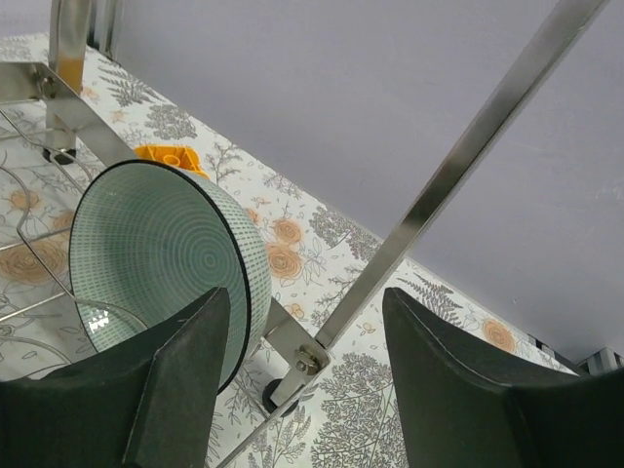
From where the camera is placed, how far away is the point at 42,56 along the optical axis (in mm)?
433

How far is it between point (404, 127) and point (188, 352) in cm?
39.7

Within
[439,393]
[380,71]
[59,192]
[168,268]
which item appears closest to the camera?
[439,393]

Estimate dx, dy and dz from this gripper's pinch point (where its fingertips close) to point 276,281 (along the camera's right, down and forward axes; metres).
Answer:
(-0.028, 0.019, 0.196)

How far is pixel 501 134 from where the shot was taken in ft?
0.481

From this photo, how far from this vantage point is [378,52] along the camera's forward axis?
16.55 inches

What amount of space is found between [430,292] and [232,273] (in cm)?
29.2

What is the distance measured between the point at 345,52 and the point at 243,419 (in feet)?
1.171

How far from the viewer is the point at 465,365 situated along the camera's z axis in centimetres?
7.8

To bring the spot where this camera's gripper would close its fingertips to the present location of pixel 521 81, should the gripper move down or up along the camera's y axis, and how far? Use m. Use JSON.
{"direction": "up", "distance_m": 0.070}

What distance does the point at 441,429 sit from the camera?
0.084m

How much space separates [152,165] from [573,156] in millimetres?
397

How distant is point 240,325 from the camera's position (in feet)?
0.555

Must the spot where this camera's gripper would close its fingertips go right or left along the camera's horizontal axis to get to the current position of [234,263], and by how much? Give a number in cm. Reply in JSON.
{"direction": "left", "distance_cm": 3.1}

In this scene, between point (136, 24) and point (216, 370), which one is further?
point (136, 24)

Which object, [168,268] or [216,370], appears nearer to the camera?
[216,370]

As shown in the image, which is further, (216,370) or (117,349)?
(216,370)

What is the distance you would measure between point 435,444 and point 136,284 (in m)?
0.176

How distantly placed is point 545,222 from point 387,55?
0.794 ft

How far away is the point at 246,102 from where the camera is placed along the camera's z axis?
497 mm

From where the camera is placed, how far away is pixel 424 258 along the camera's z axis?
20.18 inches

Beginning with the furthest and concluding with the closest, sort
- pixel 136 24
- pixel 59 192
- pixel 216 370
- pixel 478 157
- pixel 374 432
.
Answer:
pixel 136 24
pixel 59 192
pixel 374 432
pixel 478 157
pixel 216 370

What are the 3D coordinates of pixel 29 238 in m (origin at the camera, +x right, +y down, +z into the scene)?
(-0.189, 0.003, 0.279)

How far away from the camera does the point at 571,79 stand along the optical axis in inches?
14.69

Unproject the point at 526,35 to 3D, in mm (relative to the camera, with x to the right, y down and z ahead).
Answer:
(190, -176, 369)

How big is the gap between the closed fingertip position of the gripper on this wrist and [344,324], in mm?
65

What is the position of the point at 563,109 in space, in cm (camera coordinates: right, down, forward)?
(23.4, -11.6, 38.7)
